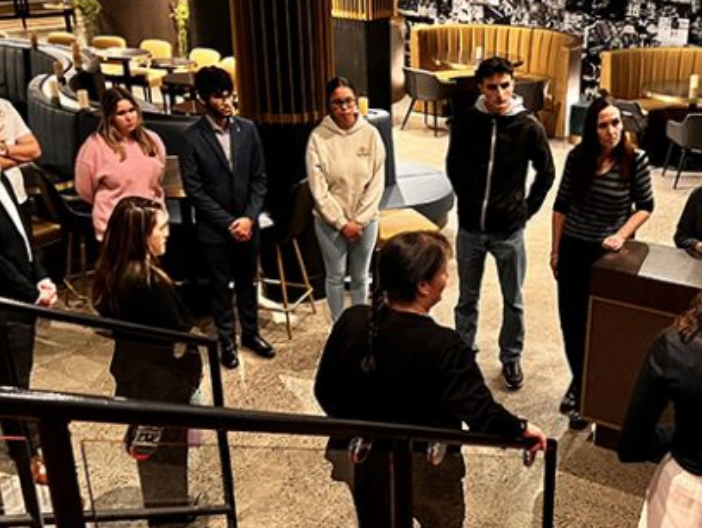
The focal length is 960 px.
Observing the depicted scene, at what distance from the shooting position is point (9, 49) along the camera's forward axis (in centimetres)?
1090

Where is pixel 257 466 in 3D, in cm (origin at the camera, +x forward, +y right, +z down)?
(304, -29, 64)

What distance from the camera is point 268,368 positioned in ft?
20.1

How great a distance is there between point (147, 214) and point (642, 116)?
7.05m

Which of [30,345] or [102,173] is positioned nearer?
[30,345]

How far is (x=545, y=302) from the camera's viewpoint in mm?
7108

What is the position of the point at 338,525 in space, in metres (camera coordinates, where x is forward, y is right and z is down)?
(3.09, -0.04, 0.85)

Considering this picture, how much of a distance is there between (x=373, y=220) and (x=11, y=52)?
6.33 metres

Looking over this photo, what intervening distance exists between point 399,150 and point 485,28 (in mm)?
2500

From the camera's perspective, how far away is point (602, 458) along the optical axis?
4988 millimetres

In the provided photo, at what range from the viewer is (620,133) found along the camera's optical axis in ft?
15.9

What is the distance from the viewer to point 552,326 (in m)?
6.67

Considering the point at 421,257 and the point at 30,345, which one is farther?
the point at 30,345

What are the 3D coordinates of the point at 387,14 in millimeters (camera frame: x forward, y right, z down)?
(11413, 442, -2872)

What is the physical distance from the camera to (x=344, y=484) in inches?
111

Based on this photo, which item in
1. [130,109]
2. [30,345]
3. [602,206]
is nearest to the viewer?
[30,345]

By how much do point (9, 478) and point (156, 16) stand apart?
14.5 m

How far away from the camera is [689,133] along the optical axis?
926cm

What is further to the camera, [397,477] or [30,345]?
[30,345]

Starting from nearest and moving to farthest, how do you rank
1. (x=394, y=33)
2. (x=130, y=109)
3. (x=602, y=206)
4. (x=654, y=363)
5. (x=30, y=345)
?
(x=654, y=363)
(x=30, y=345)
(x=602, y=206)
(x=130, y=109)
(x=394, y=33)

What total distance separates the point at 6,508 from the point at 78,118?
18.6 ft

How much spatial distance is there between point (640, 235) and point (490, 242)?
354cm

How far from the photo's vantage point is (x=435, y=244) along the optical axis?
9.55 feet
